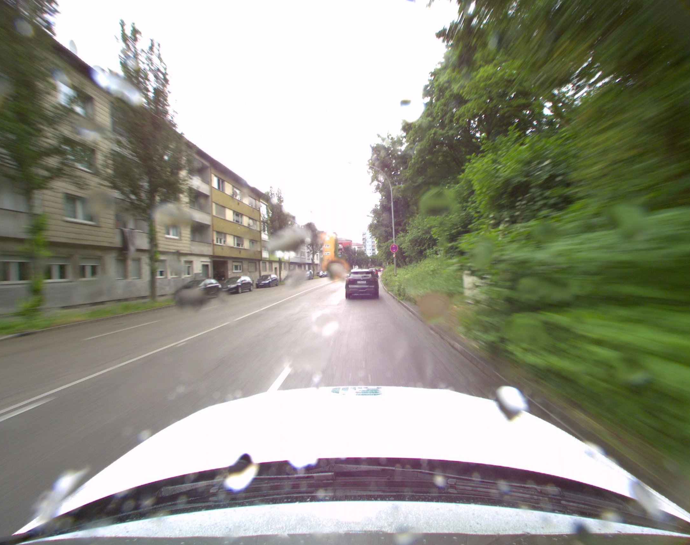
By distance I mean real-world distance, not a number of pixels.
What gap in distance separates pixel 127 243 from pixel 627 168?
23643 millimetres

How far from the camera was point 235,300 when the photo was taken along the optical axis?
1790 cm

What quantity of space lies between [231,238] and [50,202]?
2070 cm

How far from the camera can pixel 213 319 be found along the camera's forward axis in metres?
10.6

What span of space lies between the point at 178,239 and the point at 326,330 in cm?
2231

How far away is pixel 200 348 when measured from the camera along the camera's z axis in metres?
6.66

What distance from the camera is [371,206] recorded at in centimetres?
3825

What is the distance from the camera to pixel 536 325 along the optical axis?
3758 millimetres

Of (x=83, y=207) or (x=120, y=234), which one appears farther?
(x=120, y=234)

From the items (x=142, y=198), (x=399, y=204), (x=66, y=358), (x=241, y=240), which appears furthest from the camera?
(x=241, y=240)

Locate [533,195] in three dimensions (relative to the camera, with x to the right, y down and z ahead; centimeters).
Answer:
(669, -269, 1075)

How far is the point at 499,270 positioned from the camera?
4450 mm

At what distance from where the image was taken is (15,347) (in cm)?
794

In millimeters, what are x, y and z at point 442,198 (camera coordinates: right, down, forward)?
(5616, -4198, 17520)

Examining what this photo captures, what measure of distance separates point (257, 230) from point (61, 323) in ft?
112

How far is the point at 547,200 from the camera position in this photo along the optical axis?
10099mm

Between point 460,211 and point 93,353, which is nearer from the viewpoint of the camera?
point 93,353

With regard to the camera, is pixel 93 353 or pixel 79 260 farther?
pixel 79 260

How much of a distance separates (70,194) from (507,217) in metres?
21.0

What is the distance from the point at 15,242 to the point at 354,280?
1522 centimetres

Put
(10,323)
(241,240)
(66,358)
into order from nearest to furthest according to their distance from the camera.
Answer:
(66,358), (10,323), (241,240)

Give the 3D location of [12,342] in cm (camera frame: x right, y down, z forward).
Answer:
(-895, 187, 859)

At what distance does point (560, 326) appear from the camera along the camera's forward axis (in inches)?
108
